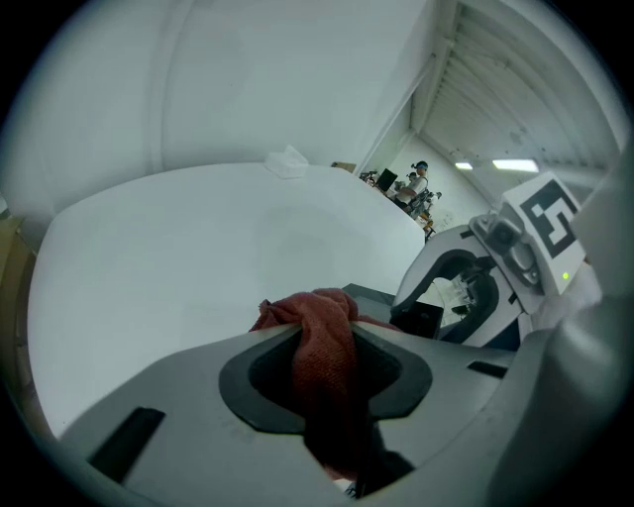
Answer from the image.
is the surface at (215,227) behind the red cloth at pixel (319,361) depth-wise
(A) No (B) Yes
B
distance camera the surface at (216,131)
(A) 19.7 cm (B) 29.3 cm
B
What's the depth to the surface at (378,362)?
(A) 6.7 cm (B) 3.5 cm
A
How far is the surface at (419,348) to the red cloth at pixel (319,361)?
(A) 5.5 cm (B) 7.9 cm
A
